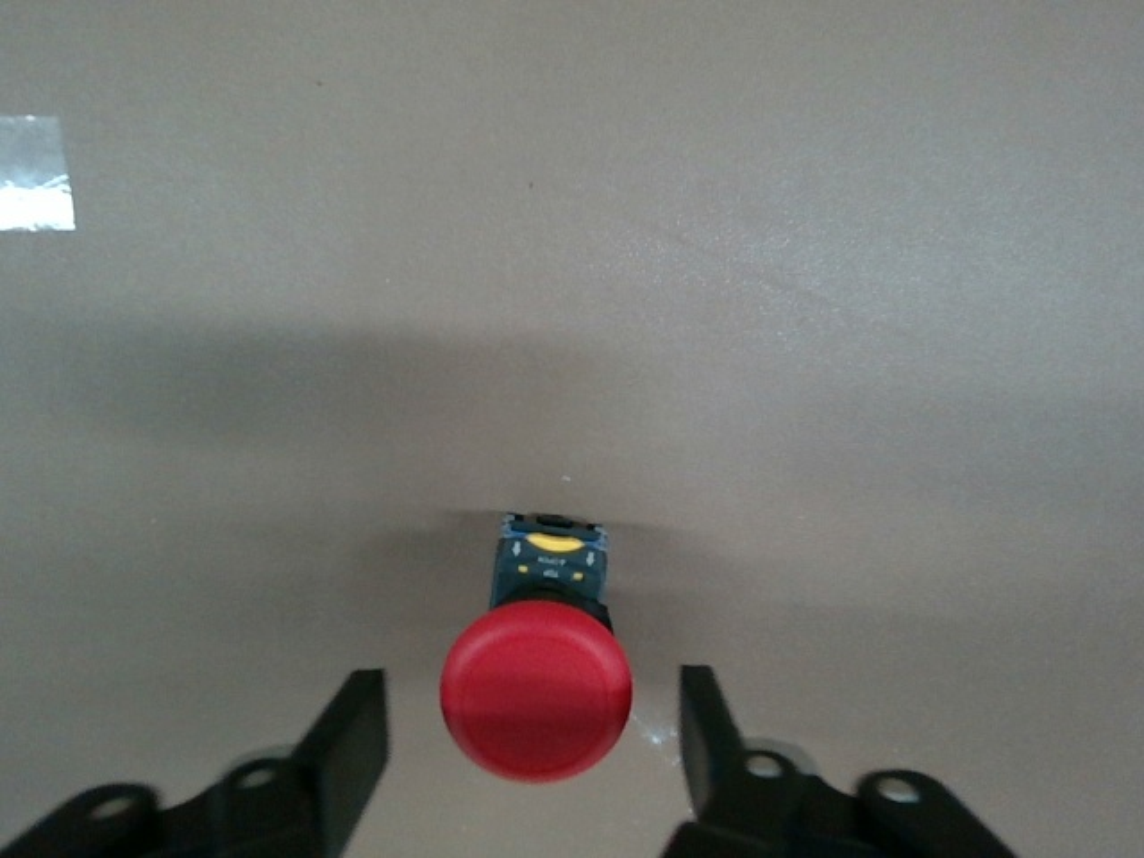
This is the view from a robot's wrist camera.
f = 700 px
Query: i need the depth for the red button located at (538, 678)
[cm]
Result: 13.4
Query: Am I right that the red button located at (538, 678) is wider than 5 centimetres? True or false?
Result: False
